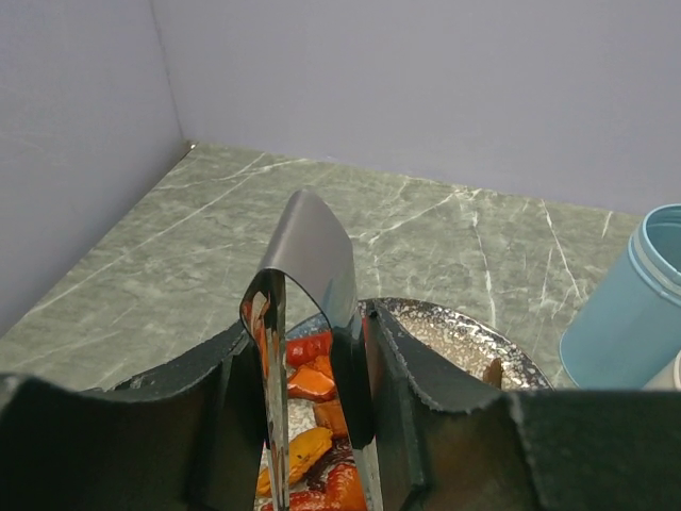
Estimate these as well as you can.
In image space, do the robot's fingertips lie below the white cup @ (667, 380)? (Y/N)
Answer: N
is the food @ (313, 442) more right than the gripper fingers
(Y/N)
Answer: N
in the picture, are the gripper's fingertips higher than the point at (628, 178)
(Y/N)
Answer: N
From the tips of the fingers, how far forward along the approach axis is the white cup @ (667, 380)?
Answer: 2.3 cm
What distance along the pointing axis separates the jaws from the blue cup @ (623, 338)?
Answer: 7.9 cm
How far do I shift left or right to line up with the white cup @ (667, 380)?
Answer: right 20.5 cm
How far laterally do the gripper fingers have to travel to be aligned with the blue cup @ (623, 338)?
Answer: right 22.8 cm
